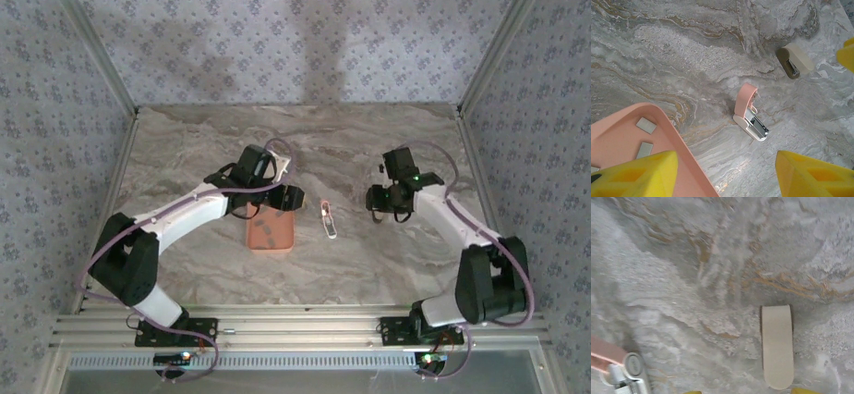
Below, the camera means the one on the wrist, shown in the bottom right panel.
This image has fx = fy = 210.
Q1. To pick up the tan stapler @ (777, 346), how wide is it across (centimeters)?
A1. around 2.2 centimeters

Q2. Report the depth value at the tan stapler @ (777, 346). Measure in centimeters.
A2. around 15.1 centimeters

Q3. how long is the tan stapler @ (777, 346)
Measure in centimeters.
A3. around 6.2 centimeters

